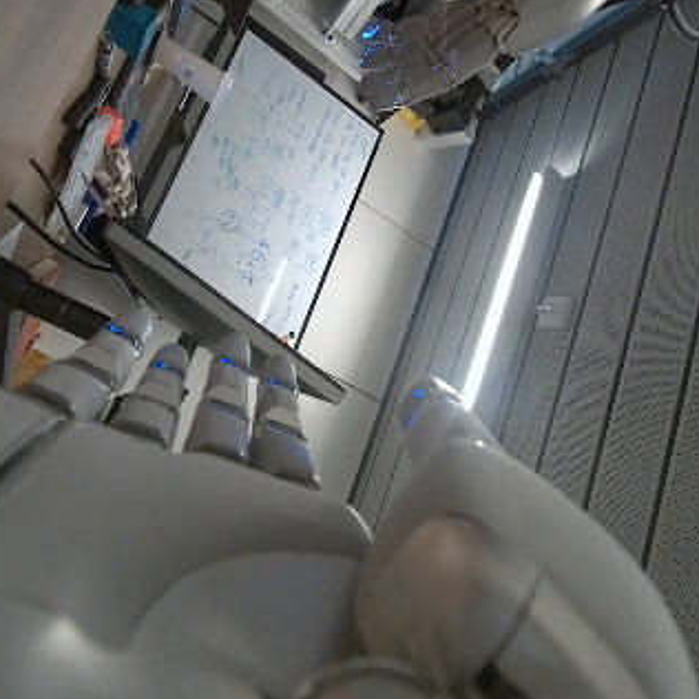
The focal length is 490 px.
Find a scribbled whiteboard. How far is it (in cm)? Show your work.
Location: (257, 204)
Opposite edges: (191, 148), (345, 222)
Span in the image = sqrt((345 - 191)^2 + (222 - 148)^2) = 171 px
Real span ≈ 76.6 cm
Distance = focal length * real span / span in the image = 490 * 76.6 / 171 = 219.5 cm
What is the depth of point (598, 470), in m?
1.562
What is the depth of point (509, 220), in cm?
247.8
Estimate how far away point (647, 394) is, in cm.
152.5
